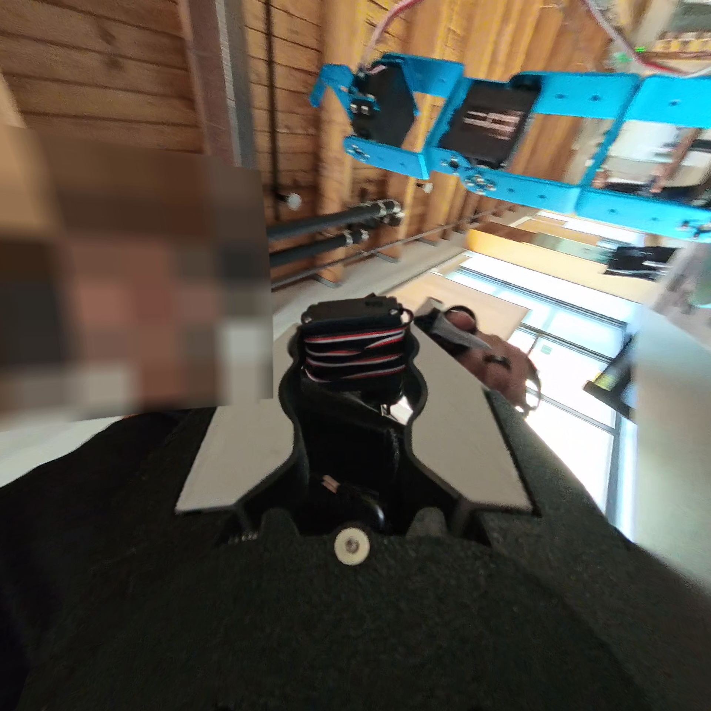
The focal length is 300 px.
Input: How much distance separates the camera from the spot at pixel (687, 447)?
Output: 22.9 cm
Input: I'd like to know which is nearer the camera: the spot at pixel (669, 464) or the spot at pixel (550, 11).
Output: the spot at pixel (669, 464)
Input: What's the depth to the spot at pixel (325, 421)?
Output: 19.2 cm
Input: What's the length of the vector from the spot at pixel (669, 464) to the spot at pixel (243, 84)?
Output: 229.8 cm
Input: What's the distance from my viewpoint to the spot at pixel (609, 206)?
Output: 14.9 cm
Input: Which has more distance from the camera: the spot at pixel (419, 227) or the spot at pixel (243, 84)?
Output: the spot at pixel (419, 227)
